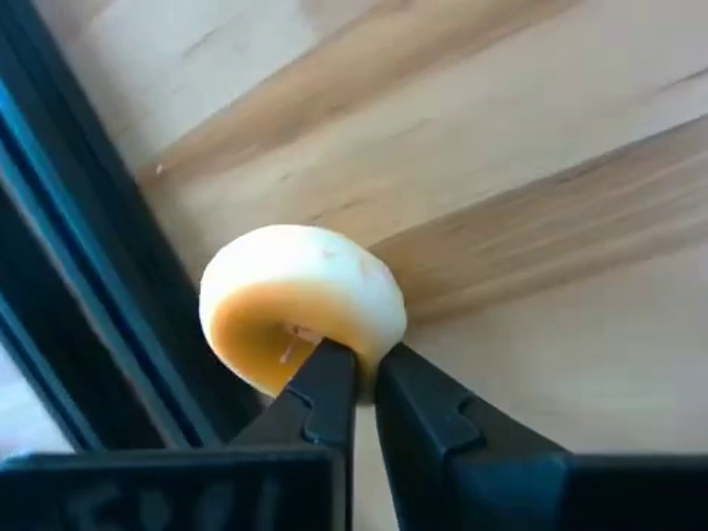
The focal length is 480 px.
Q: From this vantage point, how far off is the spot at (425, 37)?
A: Roughly 9.7 centimetres from the viewpoint.
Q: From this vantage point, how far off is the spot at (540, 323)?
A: Roughly 11.0 centimetres from the viewpoint.
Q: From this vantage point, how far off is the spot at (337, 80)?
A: Roughly 10.7 centimetres from the viewpoint.
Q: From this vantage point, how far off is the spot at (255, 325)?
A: Roughly 10.3 centimetres from the viewpoint.
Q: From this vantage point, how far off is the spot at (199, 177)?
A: Roughly 13.0 centimetres from the viewpoint.
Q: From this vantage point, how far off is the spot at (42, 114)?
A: Roughly 13.3 centimetres from the viewpoint.
